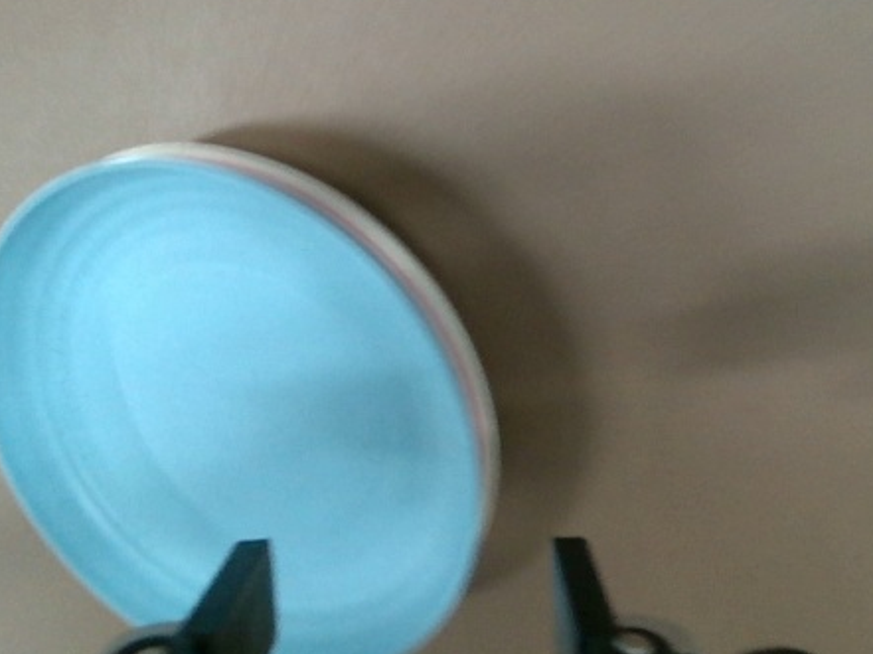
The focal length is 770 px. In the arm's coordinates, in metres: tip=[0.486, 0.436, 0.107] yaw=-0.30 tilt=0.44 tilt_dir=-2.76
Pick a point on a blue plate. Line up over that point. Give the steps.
Blue plate: at (214, 360)
Going straight down, the gripper lands at: (531, 361)
Gap right in the picture: about -0.105 m
Gap up in the picture: about -0.003 m
Picture right, in the arm's axes = (cos(yaw), sin(yaw)) = (cos(-0.30), sin(-0.30)) = (0.955, -0.296)
Picture up, in the arm's axes = (-sin(yaw), cos(yaw)) = (0.296, 0.955)
Move = gap right * picture right + gap up * picture up = -0.105 * (0.955, -0.296) + (-0.003) * (0.296, 0.955) = (-0.101, 0.028) m
Target = tip + move = (0.486, 0.436) + (-0.101, 0.028) = (0.385, 0.464) m
Length of the move = sqrt((-0.101)^2 + 0.028^2) = 0.105 m
Lined up before the move (within 0.02 m)? 0.105 >= 0.02, so no
